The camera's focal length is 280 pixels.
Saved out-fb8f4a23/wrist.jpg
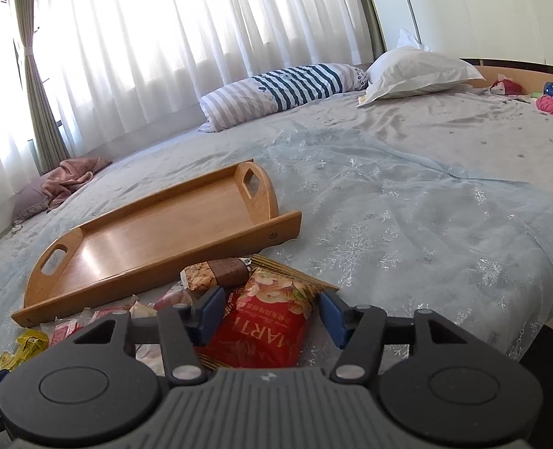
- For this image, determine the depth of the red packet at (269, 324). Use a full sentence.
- The camera is separated from the red packet at (269, 324) by 14.5 cm.
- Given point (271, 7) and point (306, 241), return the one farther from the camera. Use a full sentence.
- Checking point (271, 7) against point (306, 241), the farther from the camera turns out to be point (271, 7).
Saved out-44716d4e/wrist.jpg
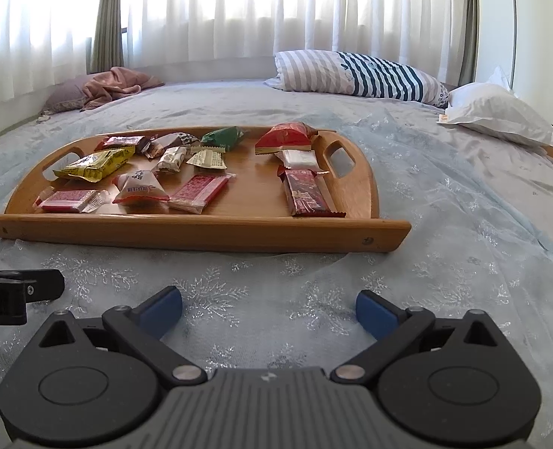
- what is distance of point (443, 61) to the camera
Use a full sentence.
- The distance from the camera to point (443, 61) is 134.6 cm.
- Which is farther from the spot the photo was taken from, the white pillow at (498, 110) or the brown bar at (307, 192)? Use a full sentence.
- Of the white pillow at (498, 110) and the brown bar at (307, 192), the one farther from the camera is the white pillow.
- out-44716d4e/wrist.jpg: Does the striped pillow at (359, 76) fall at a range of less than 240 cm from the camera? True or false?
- True
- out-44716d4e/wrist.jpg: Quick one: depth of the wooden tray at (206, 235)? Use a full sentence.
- The wooden tray at (206, 235) is at a depth of 17.7 cm.
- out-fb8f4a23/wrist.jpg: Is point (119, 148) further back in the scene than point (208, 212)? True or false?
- True
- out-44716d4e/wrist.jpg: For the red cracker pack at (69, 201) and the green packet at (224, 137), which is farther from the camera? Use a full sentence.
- Between the green packet at (224, 137) and the red cracker pack at (69, 201), the one that lies farther from the camera is the green packet.
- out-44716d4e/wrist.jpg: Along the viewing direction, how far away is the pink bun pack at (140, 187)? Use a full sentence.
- The image puts the pink bun pack at (140, 187) at a depth of 20.5 cm.
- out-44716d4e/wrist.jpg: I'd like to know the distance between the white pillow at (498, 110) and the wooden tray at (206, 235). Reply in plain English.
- Straight-line distance, the white pillow at (498, 110) to the wooden tray at (206, 235): 101.9 cm.
